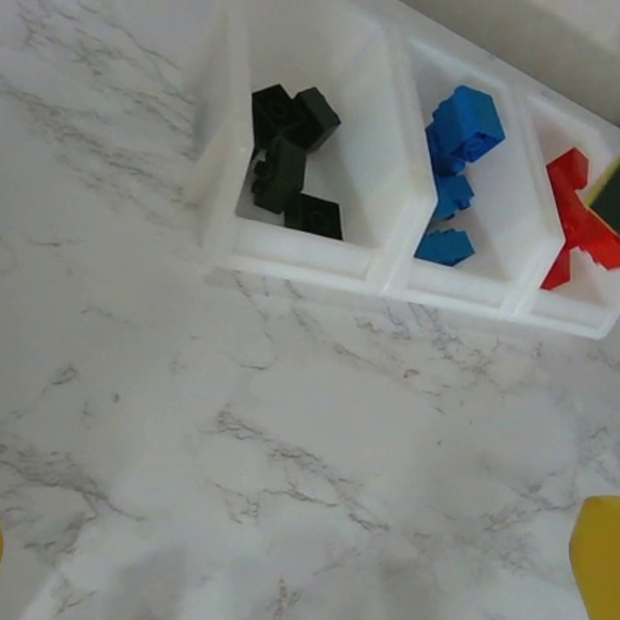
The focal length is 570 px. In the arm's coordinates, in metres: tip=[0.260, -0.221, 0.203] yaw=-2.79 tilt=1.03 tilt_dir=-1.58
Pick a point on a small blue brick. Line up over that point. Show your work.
Small blue brick: at (466, 121)
Where the gripper would land: (57, 562)
Offset right in the image ≈ 0.211 m
Offset up in the image ≈ 0.297 m
Image right, in the arm's axes = (cos(yaw), sin(yaw)) = (cos(-2.79), sin(-2.79)) = (-0.939, -0.344)
Image up, in the arm's axes = (-sin(yaw), cos(yaw)) = (0.344, -0.939)
Move = offset right × image right + offset up × image up = 0.211 × (-0.939, -0.344) + 0.297 × (0.344, -0.939) = (-0.096, -0.351) m
Goal = tip + move = (0.260, -0.221) + (-0.096, -0.351) = (0.164, -0.572) m
Distance to move = √((-0.096)² + (-0.351)²) = 0.364 m
Lined up already (within 0.02 m)? 0.364 ≥ 0.02, so no
